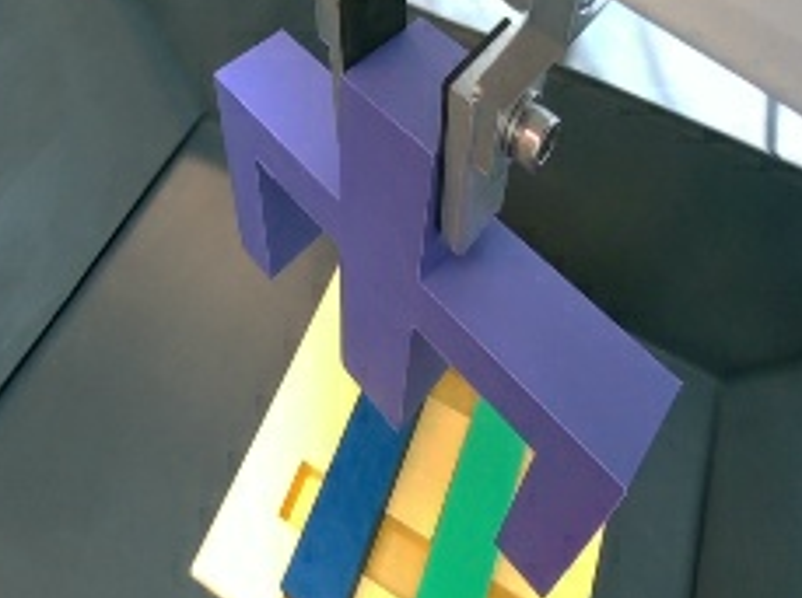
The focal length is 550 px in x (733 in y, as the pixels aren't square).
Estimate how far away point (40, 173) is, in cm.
48.0
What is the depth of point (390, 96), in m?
0.13
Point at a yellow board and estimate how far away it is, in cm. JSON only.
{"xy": [281, 522], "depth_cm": 35.5}
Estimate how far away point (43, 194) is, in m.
0.48
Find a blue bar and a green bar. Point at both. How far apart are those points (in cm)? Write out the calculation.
Blue bar: pixel (355, 501), depth ≈ 33.2 cm
Green bar: pixel (467, 554), depth ≈ 31.9 cm
Offset across the image ≈ 6.9 cm
Depth offset = 33.2 - 31.9 = 1.3 cm
Total distance = √(offset across the image² + depth offset²) = √(6.9² + 1.3²) = 7.0 cm
